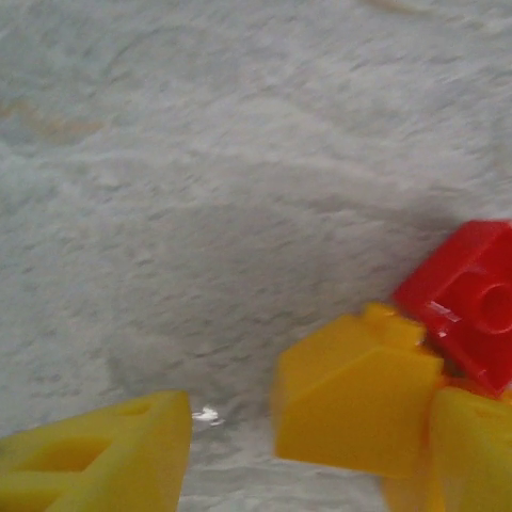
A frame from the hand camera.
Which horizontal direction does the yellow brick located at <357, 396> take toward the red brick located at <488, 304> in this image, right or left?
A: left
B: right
B
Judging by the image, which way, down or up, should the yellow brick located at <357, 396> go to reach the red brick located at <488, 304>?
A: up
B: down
A
